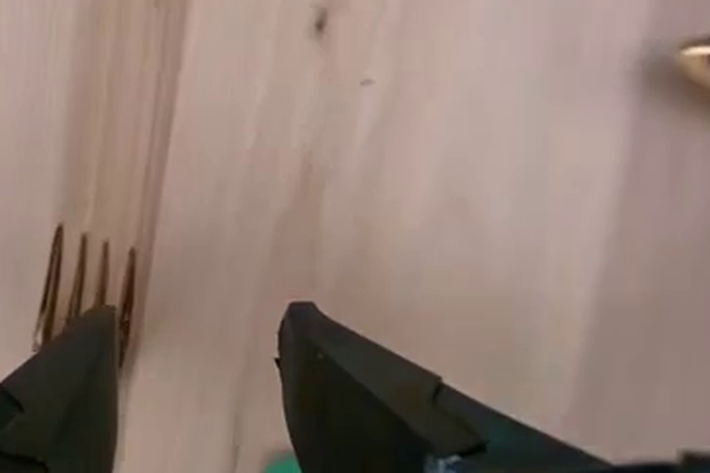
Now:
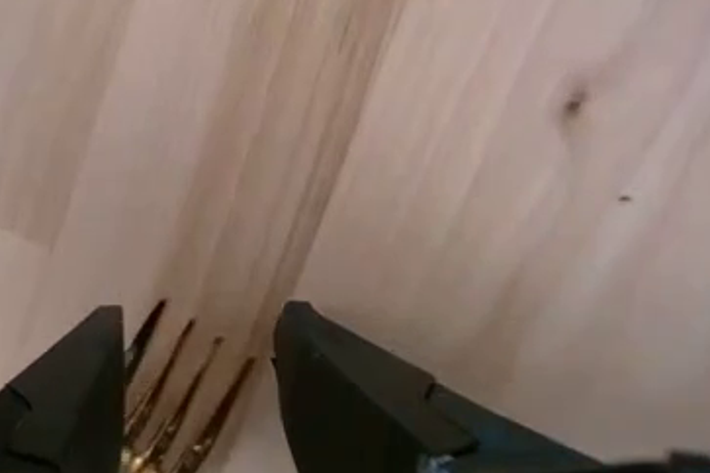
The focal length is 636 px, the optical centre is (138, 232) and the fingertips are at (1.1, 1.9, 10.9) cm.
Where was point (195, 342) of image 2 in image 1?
[91, 250]
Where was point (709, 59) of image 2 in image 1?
out of view
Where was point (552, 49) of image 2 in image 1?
out of view
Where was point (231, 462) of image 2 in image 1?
[139, 370]
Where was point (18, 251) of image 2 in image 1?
out of view
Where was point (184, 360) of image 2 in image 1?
[88, 267]
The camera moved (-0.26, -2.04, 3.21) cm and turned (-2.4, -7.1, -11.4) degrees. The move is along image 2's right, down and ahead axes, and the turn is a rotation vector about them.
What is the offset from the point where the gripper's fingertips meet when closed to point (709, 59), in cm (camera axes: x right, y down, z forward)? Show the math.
Same point in image 1: out of view, so can't triangulate
Estimated depth ≈ 9.2 cm
Right of the camera = (x − centre x) × depth ÷ focal length = (709 − 138) × 9.2 ÷ 636 = 8.3 cm
Down from the camera = (y − centre y) × depth ÷ focal length = (59 − 232) × 9.2 ÷ 636 = -2.5 cm
Offset = (right, down, depth) − fingertips = (8.3, -2.5, 9.2) − (1.1, 1.9, 10.9) = (7.2, -4.4, -1.7) cm
Between the fingers? no
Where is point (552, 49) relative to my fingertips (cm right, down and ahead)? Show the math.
Same point in image 1: out of view, so can't triangulate
Estimated depth ≈ 9.8 cm
Right of the camera = (x − centre x) × depth ÷ focal length = (552 − 138) × 9.8 ÷ 636 = 6.4 cm
Down from the camera = (y − centre y) × depth ÷ focal length = (49 − 232) × 9.8 ÷ 636 = -2.8 cm
Offset = (right, down, depth) − fingertips = (6.4, -2.8, 9.8) − (1.1, 1.9, 10.9) = (5.3, -4.7, -1.1) cm
Between the fingers? no
